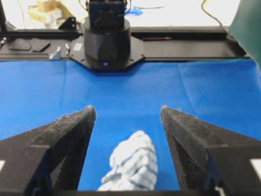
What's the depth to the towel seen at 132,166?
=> approximately 0.350 meters
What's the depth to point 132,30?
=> approximately 0.837 meters
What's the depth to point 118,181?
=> approximately 0.366 meters
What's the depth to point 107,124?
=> approximately 0.541 meters
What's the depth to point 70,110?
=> approximately 0.566 meters
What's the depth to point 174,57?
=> approximately 0.727 meters
